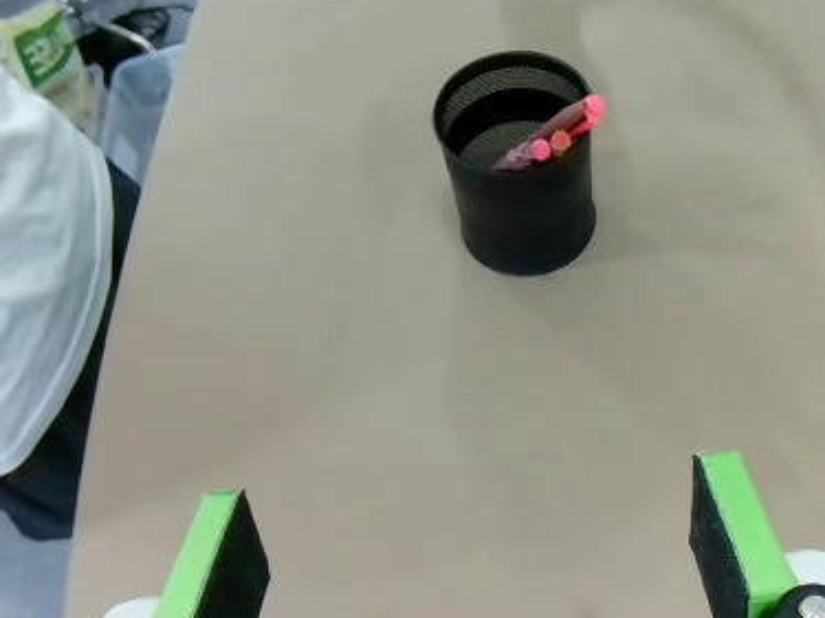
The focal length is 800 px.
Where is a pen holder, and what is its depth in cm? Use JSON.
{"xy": [529, 221], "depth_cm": 41.9}
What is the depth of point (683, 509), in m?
0.380
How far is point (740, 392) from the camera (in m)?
0.406
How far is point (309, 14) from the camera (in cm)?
61.4
